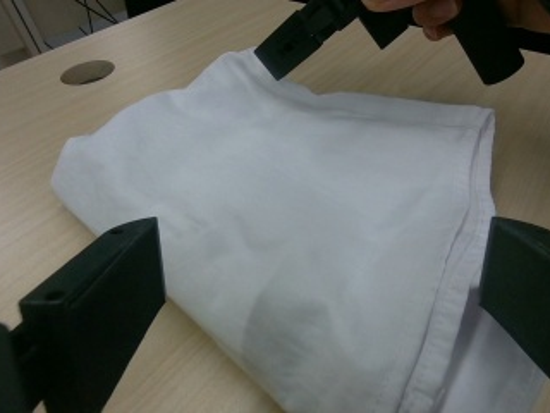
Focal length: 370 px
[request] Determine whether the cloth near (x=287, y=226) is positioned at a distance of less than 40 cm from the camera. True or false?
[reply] true
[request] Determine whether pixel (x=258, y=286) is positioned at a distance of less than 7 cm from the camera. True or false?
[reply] false
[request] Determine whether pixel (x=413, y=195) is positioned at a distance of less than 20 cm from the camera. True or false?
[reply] true
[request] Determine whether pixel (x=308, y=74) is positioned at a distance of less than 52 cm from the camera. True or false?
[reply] true
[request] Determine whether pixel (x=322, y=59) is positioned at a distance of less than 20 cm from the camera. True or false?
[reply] false
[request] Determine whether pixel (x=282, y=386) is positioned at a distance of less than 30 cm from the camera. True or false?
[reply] true
